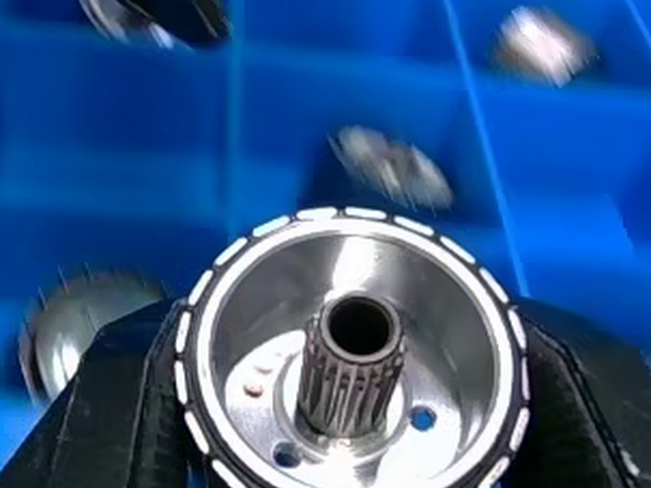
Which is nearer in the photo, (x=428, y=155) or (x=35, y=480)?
(x=35, y=480)

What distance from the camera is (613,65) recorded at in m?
0.228

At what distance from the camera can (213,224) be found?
0.160 meters

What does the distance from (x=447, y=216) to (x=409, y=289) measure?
9.2 centimetres

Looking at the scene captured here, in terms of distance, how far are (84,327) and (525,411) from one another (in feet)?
0.272

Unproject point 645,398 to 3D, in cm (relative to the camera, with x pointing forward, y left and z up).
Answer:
(7.7, -2.8, -1.4)

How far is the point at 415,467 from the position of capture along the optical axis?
0.084 m

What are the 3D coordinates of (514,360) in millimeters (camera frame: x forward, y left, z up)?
(84, -18, -11)

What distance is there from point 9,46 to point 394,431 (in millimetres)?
131

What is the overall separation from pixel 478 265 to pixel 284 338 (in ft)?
0.073

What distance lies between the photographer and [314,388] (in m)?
0.083

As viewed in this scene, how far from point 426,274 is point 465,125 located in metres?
0.107

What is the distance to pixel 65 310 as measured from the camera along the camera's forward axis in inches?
5.51

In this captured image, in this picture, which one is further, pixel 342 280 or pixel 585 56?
pixel 585 56

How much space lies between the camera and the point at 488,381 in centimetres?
8.5

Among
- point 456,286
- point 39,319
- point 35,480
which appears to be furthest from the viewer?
point 39,319

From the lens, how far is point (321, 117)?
197 millimetres

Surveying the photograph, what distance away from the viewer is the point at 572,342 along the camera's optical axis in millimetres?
84

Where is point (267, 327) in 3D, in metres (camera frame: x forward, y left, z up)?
(0.093, 0.006, -0.009)

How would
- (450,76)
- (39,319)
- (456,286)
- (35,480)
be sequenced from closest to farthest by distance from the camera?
(35,480) → (456,286) → (39,319) → (450,76)

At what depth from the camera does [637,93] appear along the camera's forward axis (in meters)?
0.219

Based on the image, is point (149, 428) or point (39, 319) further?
point (39, 319)
